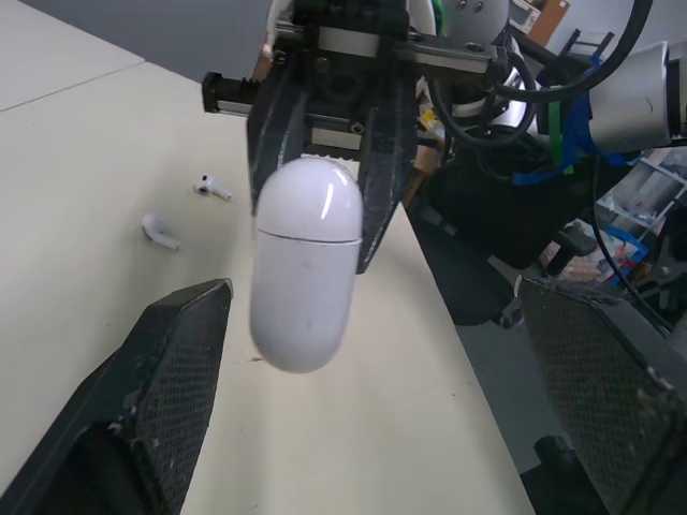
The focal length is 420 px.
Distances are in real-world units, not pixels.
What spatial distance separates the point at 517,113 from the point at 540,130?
0.131ft

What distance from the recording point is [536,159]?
0.319 meters

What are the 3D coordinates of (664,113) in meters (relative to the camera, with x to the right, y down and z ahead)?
(0.189, -0.086, 0.246)

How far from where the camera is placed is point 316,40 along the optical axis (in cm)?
14.0

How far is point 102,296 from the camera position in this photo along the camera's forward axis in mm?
220

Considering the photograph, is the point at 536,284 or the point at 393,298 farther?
the point at 393,298

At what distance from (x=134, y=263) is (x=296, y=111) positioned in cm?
16.7

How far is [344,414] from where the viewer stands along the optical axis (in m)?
0.226

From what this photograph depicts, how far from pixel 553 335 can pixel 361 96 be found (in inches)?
4.07

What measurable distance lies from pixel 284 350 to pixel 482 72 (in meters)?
0.119

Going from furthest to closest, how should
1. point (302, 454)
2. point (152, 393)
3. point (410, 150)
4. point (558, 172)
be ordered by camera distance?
point (558, 172)
point (302, 454)
point (410, 150)
point (152, 393)

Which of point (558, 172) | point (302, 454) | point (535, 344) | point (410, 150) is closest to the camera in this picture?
point (535, 344)

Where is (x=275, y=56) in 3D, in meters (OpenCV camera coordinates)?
(-0.024, -0.069, 0.144)

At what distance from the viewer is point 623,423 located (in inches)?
2.56

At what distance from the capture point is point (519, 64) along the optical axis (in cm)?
22.6

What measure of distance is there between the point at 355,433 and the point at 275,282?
0.161m

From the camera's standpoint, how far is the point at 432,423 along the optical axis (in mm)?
252

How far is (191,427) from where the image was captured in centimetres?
7.4

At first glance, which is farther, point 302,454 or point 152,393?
point 302,454

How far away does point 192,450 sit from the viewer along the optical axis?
0.074 metres

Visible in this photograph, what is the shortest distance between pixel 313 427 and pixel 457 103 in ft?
0.663

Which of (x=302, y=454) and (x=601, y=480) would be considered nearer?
(x=601, y=480)

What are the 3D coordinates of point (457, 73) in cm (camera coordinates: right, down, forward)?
(3.9, -6.4, 14.6)
